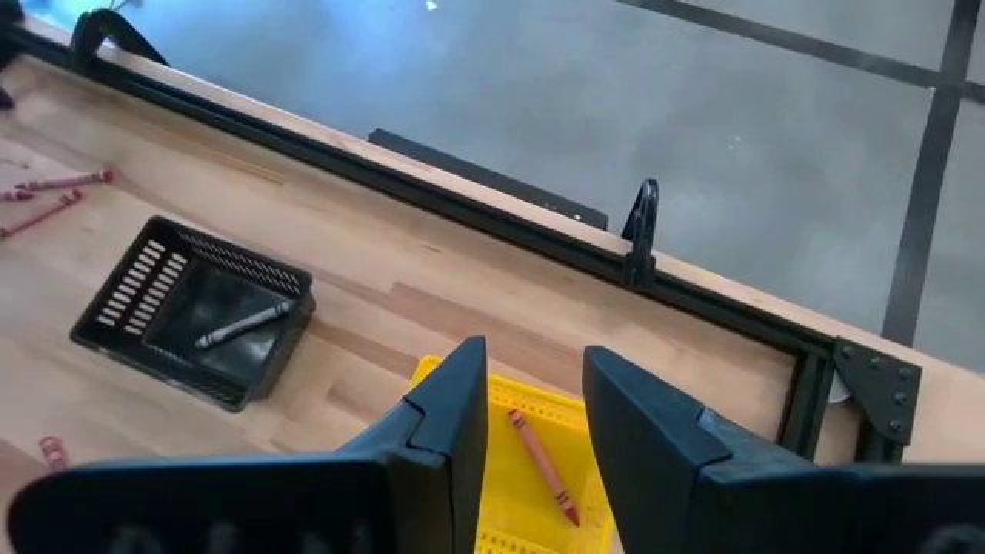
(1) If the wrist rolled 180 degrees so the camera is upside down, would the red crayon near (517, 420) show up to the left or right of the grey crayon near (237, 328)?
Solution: Left.
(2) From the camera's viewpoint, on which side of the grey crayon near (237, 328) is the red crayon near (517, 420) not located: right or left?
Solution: Left.
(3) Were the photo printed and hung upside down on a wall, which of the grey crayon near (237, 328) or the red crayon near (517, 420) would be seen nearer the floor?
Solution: The grey crayon.
